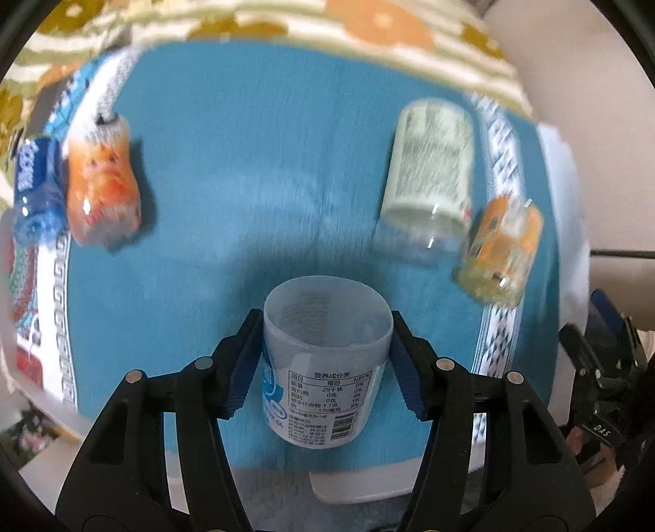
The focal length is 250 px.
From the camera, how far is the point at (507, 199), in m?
0.166m

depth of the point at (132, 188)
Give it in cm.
12.8cm

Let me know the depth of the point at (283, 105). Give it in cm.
18.2cm

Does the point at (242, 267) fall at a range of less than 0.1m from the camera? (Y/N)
N

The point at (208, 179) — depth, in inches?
6.6in

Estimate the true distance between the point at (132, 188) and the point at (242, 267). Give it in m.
0.097m

